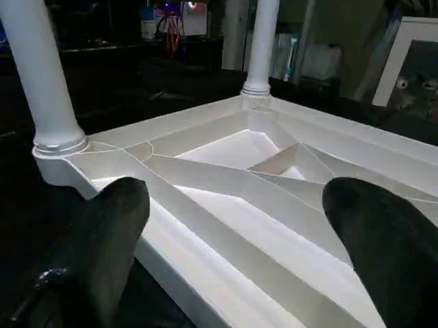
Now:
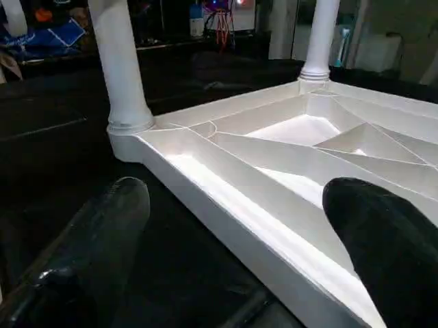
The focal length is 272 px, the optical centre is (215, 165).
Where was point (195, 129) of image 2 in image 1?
[131, 151]
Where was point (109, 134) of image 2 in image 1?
[35, 157]
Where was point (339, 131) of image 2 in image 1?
[278, 149]
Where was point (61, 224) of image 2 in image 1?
out of view
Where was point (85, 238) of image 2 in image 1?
on the gripper
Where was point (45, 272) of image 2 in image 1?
on the gripper
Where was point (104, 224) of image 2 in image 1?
on the gripper
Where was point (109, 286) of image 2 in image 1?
on the gripper
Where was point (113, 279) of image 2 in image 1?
on the gripper
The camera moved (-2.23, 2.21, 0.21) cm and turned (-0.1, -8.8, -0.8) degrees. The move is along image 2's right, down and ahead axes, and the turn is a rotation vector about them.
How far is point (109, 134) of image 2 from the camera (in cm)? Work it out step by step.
Match in image 1: (35, 157)
Lens distortion: small
Without the rotation = (35, 157) rotated by (0.1, 8.8, 0.8) degrees = (90, 155)
Parallax in y = 155 − 134 = 21 px
Pixels from centre = 155 − 165 = -10 px
Depth = (focal length × move down − pixels from centre × move ahead) / parallax = (272 × 2.21 − (-10) × 0.21) / 21 = (601.12 − (-2.1)) / 21 = 603.22 / 21 = 28.7 cm
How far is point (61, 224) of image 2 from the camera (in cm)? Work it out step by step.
Match in image 1: out of view, so can't triangulate
Depth by eye ≈ 22.7 cm
